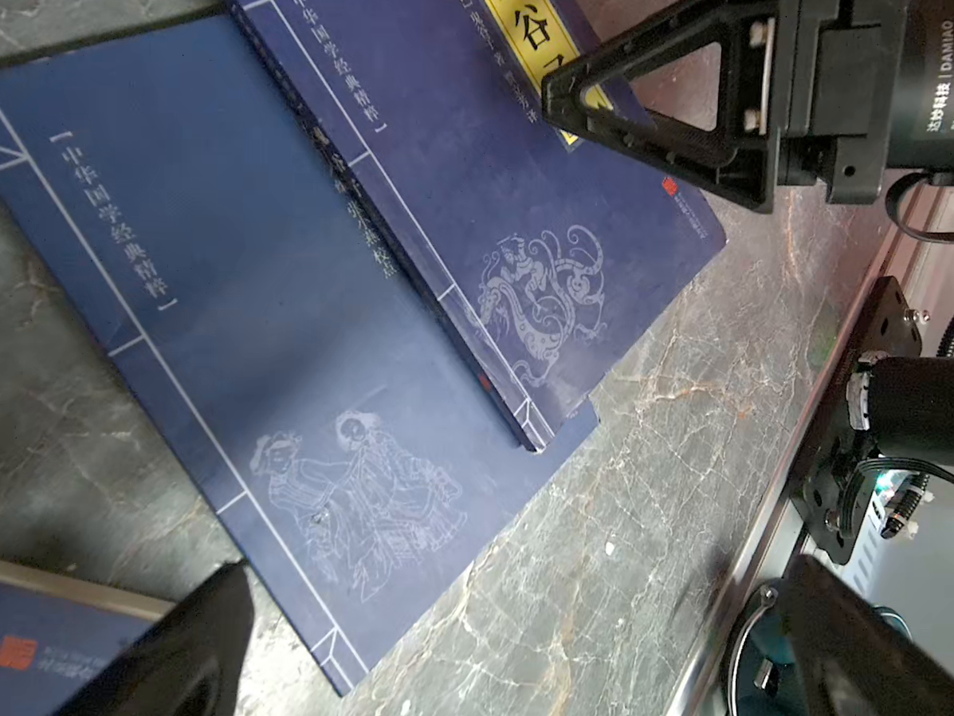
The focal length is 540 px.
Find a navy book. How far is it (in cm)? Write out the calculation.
Position in the image: (329, 422)
Edges: (114, 41), (471, 560)
Span in pixels = sqrt((471 - 114)^2 + (560 - 41)^2) = 630 px
Actual span: about 18.6 cm
Depth = focal length * actual span / span in pixels = 540 * 18.6 / 630 = 15.9 cm
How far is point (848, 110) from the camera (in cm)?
15.1
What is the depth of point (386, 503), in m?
0.177
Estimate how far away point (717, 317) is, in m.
0.303
